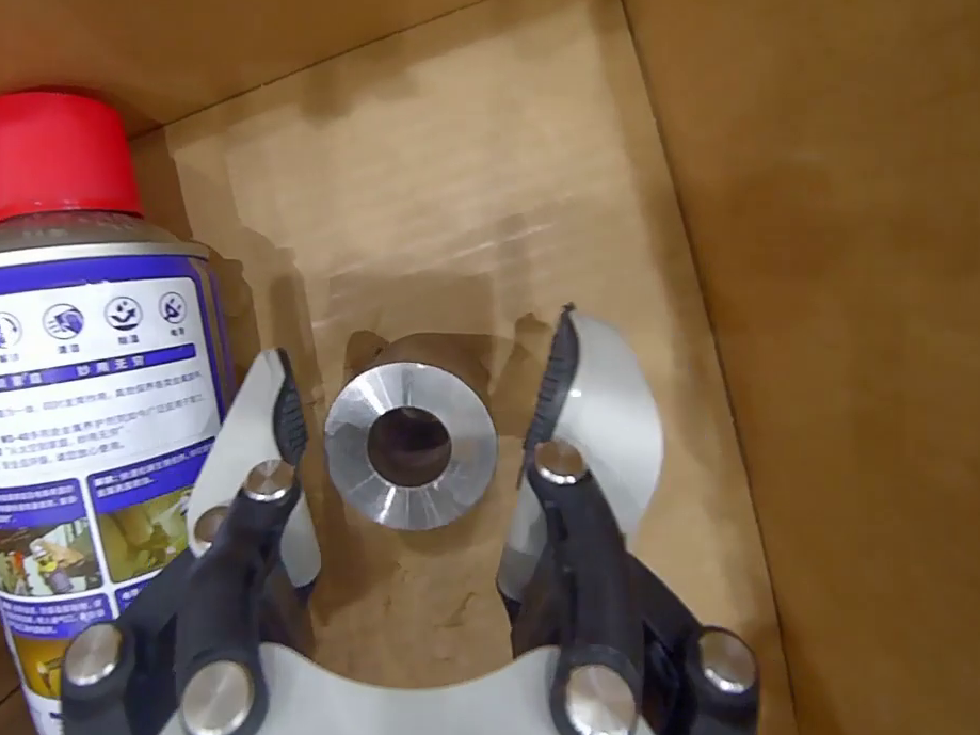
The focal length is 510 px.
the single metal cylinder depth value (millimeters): 110
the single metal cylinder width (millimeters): 37
